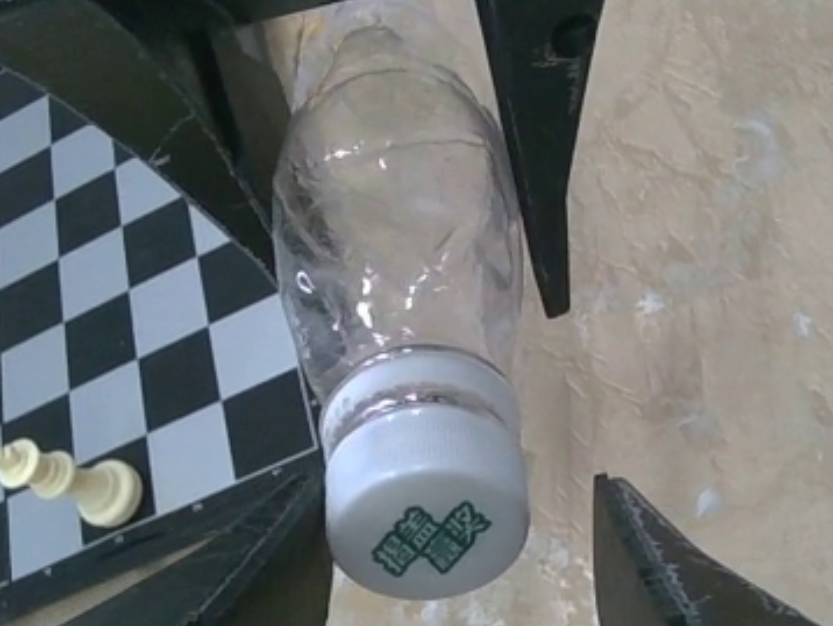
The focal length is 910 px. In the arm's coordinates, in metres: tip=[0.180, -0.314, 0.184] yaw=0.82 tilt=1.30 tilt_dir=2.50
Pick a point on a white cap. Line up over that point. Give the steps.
White cap: at (426, 482)
Spot straight below the gripper: (460, 501)
Gap right in the picture ≈ 0.006 m (measured parallel to the ground, though from here the point appears left of the landing spot)
Gap up in the picture ≈ -0.004 m
Picture right, in the arm's axes = (cos(yaw), sin(yaw)) = (cos(0.82), sin(0.82)) = (0.682, 0.731)
Picture up, in the arm's axes = (-sin(yaw), cos(yaw)) = (-0.731, 0.682)
Move = gap right × picture right + gap up × picture up = 0.006 × (0.682, 0.731) + (-0.004) × (-0.731, 0.682) = (0.007, 0.002) m
New position = tip + move = (0.180, -0.314) + (0.007, 0.002) = (0.187, -0.312) m
Length of the move = √(0.007² + 0.002²) = 0.007 m
Lined up before the move (within 0.02 m)? 0.007 < 0.02, so yes
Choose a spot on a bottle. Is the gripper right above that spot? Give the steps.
Bottle: at (394, 198)
Spot straight below the gripper: (460, 501)
Gap right in the picture ≈ -0.006 m
Gap up in the picture ≈ 0.049 m
Picture right, in the arm's axes = (cos(yaw), sin(yaw)) = (cos(0.82), sin(0.82)) = (0.682, 0.731)
Picture up, in the arm's axes = (-sin(yaw), cos(yaw)) = (-0.731, 0.682)
Move = gap right × picture right + gap up × picture up = -0.006 × (0.682, 0.731) + 0.049 × (-0.731, 0.682) = (-0.040, 0.029) m
New position = tip + move = (0.180, -0.314) + (-0.040, 0.029) = (0.140, -0.285) m
Length of the move = √((-0.040)² + 0.029²) = 0.049 m
Lined up (within 0.02 m)? 0.049 ≥ 0.02, so no
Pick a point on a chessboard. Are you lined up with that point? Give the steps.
Chessboard: at (80, 315)
Spot straight below the gripper: (460, 501)
Gap right in the picture ≈ -0.245 m
Gap up in the picture ≈ 0.144 m
Picture right, in the arm's axes = (cos(yaw), sin(yaw)) = (cos(0.82), sin(0.82)) = (0.682, 0.731)
Picture up, in the arm's axes = (-sin(yaw), cos(yaw)) = (-0.731, 0.682)
Move = gap right × picture right + gap up × picture up = -0.245 × (0.682, 0.731) + 0.144 × (-0.731, 0.682) = (-0.272, -0.081) m
New position = tip + move = (0.180, -0.314) + (-0.272, -0.081) = (-0.092, -0.395) m
Length of the move = √((-0.272)² + (-0.081)²) = 0.284 m
Lined up (within 0.02 m)? 0.284 ≥ 0.02, so no
